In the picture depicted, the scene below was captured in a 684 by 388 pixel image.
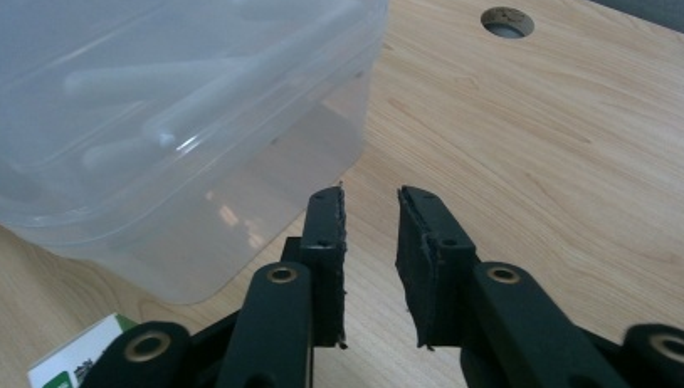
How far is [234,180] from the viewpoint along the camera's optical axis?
0.534 feet

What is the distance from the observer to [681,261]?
223 millimetres

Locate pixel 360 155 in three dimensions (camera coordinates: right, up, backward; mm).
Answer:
(13, 28, -264)

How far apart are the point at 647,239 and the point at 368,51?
8.36 inches

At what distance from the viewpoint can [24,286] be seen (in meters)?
0.212

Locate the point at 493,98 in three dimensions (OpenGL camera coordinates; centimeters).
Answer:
(12.2, 7.8, -29.5)

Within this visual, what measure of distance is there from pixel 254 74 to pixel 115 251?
81 millimetres

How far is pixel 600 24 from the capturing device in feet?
1.138

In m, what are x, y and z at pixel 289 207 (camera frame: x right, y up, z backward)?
(-0.032, -0.008, -0.224)

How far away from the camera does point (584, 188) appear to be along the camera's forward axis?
0.250 metres

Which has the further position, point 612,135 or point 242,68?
point 612,135

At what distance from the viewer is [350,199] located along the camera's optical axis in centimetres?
24.5

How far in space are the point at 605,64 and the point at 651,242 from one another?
17.3cm

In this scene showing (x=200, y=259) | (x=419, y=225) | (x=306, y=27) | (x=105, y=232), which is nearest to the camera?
(x=419, y=225)

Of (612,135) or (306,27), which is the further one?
(612,135)

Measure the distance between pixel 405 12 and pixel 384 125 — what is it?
149mm

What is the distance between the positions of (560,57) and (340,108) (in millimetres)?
240

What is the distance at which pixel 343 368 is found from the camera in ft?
0.624

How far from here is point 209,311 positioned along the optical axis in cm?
20.5

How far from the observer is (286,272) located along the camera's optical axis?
0.074m

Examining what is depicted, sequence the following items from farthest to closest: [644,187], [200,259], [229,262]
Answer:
[644,187], [229,262], [200,259]

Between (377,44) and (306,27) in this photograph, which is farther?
(377,44)

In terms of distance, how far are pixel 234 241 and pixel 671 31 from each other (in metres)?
0.432
